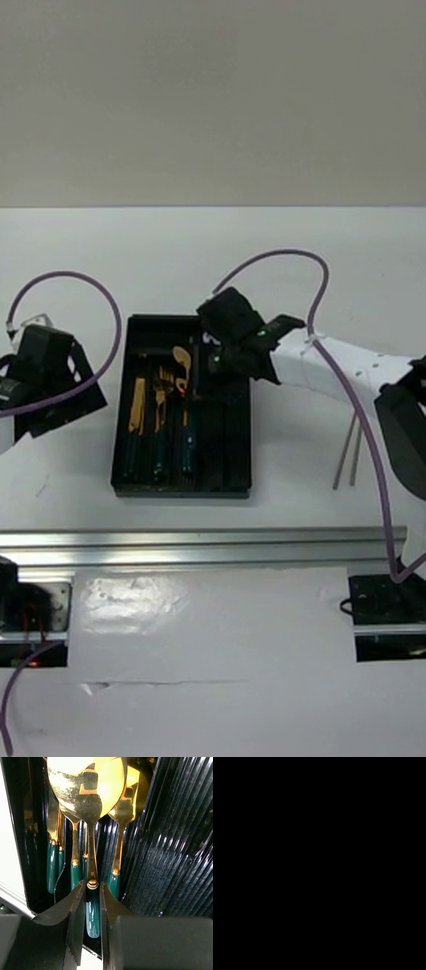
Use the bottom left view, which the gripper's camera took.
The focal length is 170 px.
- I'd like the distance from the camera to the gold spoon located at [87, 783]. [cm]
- 10 centimetres
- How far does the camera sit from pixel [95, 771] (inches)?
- 4 inches
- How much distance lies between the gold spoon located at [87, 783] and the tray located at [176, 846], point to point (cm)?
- 9 centimetres
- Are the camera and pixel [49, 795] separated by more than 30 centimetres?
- no
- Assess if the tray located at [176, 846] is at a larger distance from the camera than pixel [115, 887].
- no
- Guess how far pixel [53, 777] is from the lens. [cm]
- 10 centimetres
